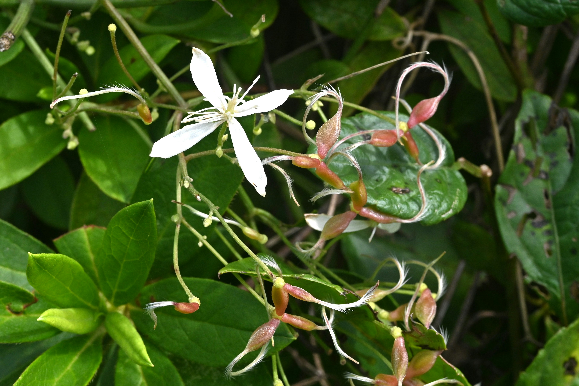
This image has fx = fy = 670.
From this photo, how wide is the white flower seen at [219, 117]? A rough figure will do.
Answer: 3 cm
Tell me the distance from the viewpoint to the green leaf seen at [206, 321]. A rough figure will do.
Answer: 13 cm
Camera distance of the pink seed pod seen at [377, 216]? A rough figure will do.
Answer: 13 cm
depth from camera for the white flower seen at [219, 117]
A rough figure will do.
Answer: 12 cm
